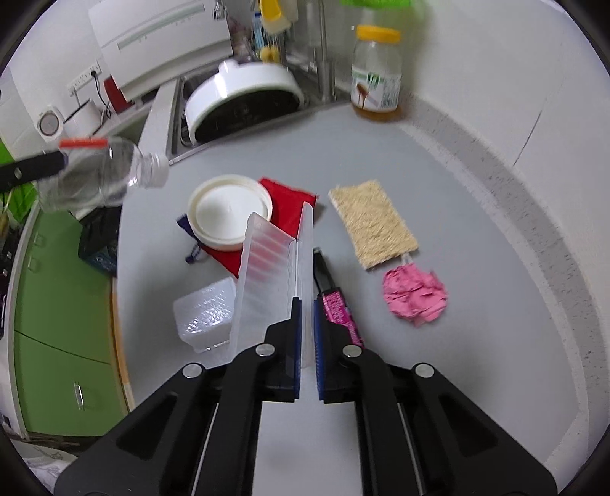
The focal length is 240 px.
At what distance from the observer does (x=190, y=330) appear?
0.576ft

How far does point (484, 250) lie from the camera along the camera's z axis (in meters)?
0.227

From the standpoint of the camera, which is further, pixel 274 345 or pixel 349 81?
pixel 349 81

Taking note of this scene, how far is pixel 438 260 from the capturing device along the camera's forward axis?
228 millimetres

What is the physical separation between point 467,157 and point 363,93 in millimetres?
199

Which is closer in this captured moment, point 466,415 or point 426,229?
point 466,415

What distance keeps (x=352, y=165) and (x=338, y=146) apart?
1.91 inches

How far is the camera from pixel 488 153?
0.238 meters

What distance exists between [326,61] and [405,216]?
346mm

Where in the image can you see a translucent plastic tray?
[275,267]

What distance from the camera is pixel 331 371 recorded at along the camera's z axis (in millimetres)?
72

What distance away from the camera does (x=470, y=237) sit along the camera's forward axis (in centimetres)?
23.8

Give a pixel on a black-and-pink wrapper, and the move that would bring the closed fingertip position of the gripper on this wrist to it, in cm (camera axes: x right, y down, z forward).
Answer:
[336,301], offset (2.5, 1.0, 6.6)

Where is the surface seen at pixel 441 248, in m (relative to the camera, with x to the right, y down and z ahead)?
(0.155, 0.002, 0.235)

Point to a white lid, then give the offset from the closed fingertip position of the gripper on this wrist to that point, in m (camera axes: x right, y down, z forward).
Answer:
(228, 210), offset (-0.087, -0.078, 0.123)

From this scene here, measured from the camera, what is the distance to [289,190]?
28.2 cm

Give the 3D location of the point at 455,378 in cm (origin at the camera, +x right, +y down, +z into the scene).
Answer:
(14.4, 12.6, 16.5)

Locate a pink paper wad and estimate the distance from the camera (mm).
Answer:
(415, 293), 187 mm

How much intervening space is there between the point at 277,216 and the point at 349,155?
0.486ft

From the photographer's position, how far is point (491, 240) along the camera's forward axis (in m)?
0.232

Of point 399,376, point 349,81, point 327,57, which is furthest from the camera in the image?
point 349,81
